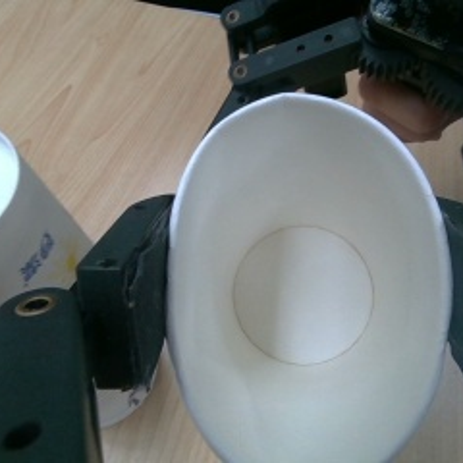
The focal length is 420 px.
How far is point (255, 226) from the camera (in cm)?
12.1
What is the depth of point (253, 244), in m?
0.125
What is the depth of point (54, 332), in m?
0.065
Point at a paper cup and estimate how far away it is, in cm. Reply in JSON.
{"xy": [309, 307], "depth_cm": 12.1}
